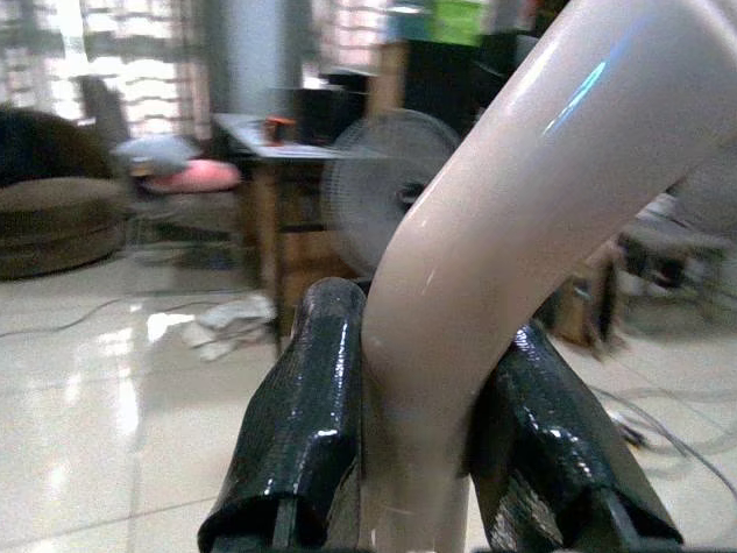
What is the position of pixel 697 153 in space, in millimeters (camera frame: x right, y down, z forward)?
(42, -16, 60)

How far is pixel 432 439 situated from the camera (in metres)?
0.071

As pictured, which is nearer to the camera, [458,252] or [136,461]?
[458,252]

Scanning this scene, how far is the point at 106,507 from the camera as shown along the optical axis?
3.189 ft

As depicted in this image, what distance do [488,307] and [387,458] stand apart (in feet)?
0.101

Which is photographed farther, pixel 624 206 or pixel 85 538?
pixel 85 538

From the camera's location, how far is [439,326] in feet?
0.208

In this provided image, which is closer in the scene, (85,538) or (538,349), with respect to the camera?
(538,349)

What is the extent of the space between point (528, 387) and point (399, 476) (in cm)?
2.7

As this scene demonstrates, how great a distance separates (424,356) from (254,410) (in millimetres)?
24

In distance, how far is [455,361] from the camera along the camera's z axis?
6.5 cm

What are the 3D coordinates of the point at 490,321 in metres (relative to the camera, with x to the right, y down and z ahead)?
(0.016, 0.006, 0.063)

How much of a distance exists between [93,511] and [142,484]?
3.77 inches

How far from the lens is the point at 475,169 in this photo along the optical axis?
62 mm

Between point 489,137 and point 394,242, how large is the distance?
19mm

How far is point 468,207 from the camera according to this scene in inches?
2.40

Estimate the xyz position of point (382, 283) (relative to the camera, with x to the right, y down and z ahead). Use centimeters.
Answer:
(0.2, 0.1, 6.9)

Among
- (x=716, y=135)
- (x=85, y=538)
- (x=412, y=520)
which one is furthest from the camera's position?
(x=85, y=538)

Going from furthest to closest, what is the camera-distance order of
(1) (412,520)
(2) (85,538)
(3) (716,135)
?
(2) (85,538) > (1) (412,520) > (3) (716,135)

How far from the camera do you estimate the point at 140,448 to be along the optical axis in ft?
3.604

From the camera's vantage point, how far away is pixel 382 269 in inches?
2.76

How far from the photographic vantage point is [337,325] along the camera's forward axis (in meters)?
0.072
